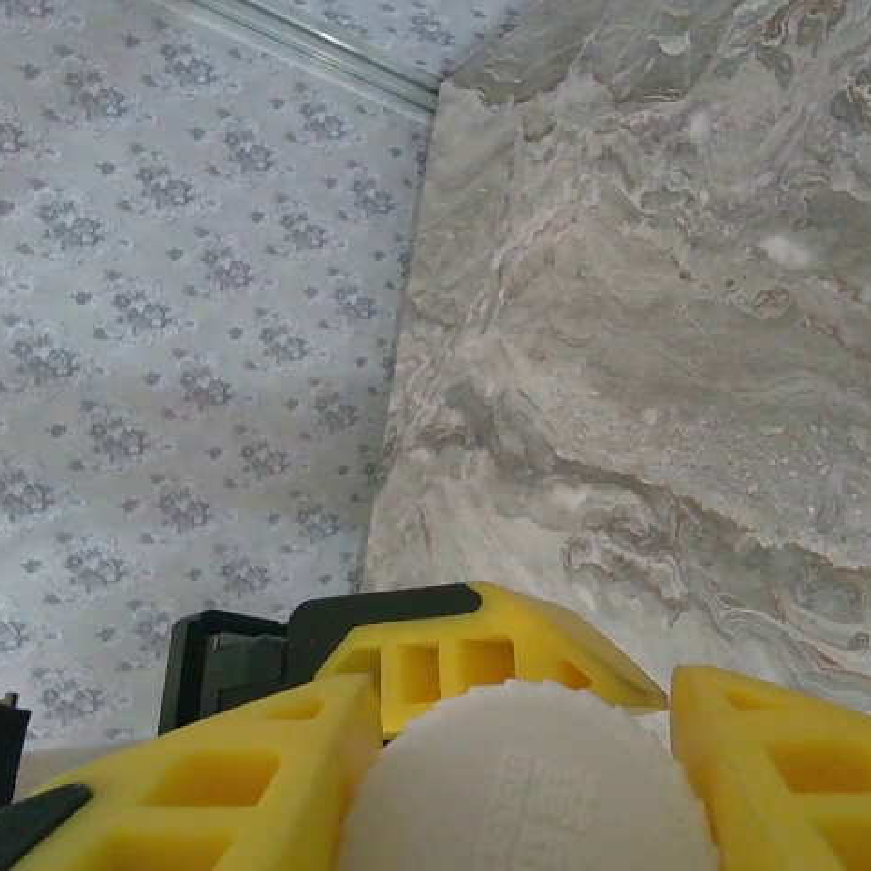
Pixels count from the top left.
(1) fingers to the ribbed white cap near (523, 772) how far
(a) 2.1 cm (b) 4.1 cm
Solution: a
